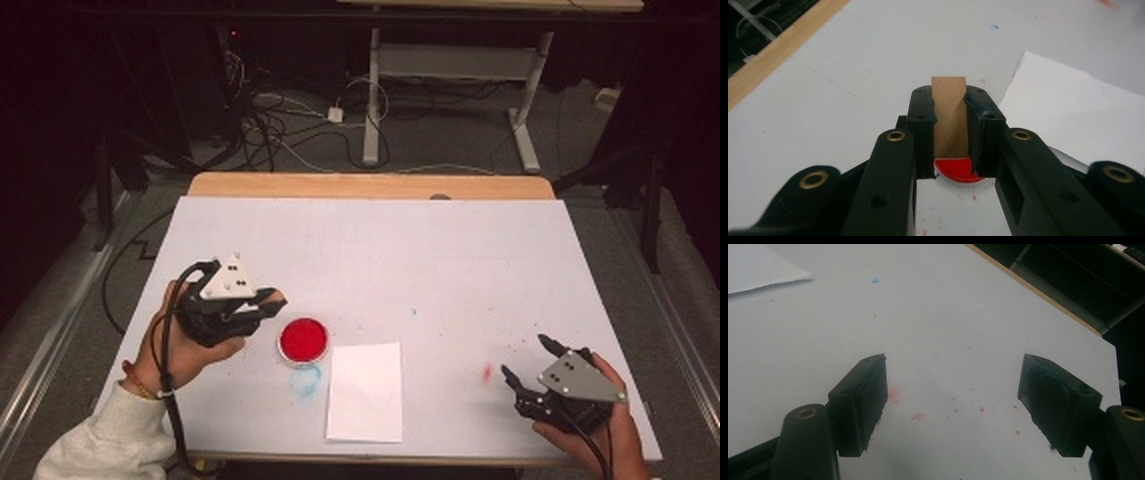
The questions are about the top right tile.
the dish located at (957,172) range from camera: 8.5 in
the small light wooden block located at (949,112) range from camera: 4.0 in
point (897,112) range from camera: 10.8 in
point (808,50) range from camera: 14.0 in
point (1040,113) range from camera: 9.5 in
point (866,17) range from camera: 14.4 in
